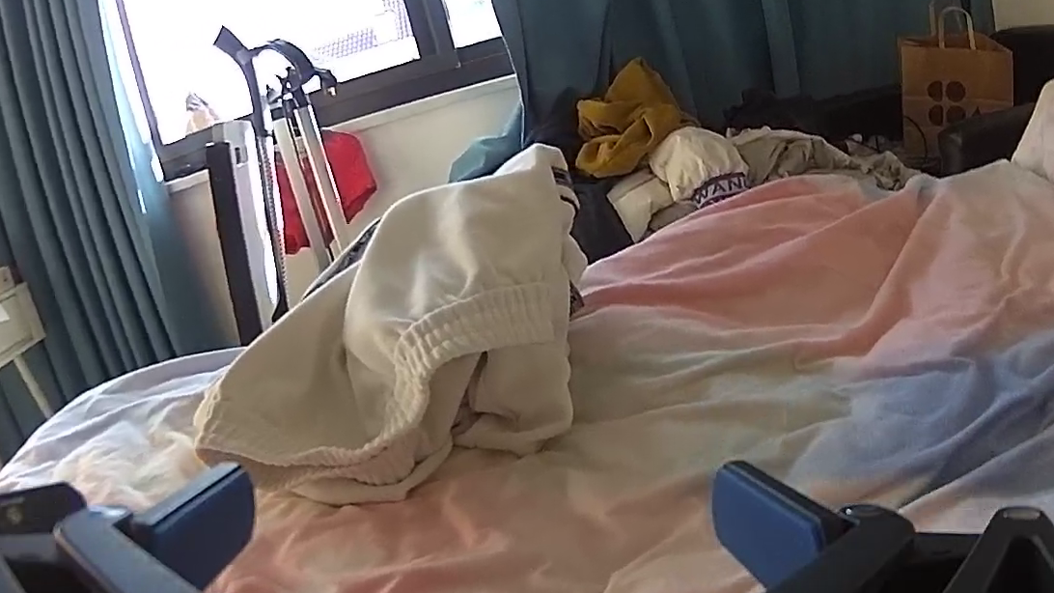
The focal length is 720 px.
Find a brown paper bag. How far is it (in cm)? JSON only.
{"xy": [953, 76], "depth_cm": 138.5}
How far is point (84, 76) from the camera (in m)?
1.63
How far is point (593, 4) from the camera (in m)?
1.58
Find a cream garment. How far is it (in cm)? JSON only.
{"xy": [437, 342], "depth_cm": 45.8}
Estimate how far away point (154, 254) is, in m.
1.73
